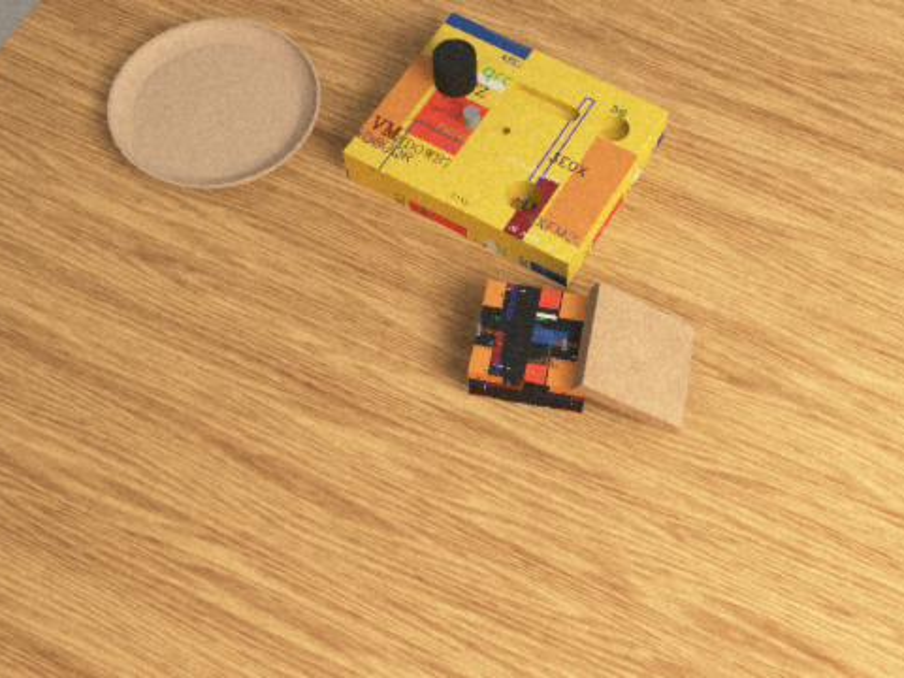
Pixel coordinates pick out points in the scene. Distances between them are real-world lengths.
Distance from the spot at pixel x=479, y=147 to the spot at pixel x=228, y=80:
19.4 centimeters
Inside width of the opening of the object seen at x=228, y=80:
14.0 centimeters
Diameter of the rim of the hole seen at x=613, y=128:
2.1 centimeters
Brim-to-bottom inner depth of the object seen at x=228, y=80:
1.0 centimeters
